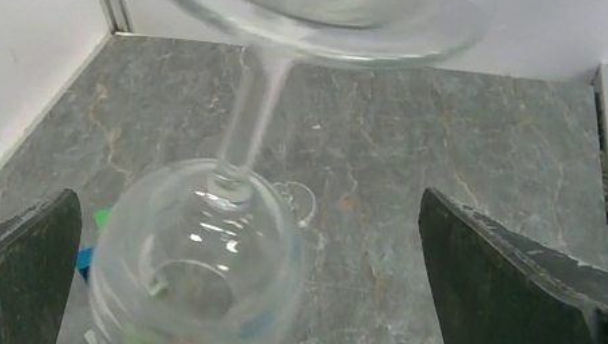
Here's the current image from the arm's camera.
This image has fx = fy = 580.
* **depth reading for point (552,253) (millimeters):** 106
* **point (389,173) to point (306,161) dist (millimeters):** 98
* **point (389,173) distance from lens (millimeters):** 675
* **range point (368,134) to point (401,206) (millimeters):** 117
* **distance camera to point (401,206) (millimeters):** 642
